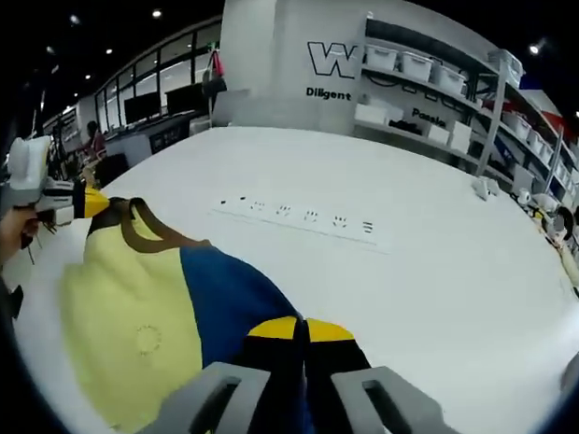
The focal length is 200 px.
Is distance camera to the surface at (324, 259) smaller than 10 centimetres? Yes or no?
No
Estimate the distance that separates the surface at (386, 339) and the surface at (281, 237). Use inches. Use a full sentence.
The 3D distance between the surface at (386, 339) and the surface at (281, 237) comes to 7 inches.
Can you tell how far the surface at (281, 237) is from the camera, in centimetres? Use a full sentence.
The surface at (281, 237) is at a depth of 26 centimetres.
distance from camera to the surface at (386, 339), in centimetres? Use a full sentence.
Seen from the camera, the surface at (386, 339) lies at a depth of 15 centimetres.
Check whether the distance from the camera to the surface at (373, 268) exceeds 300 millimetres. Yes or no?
No
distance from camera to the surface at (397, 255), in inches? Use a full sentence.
The distance between the lens and the surface at (397, 255) is 9 inches.
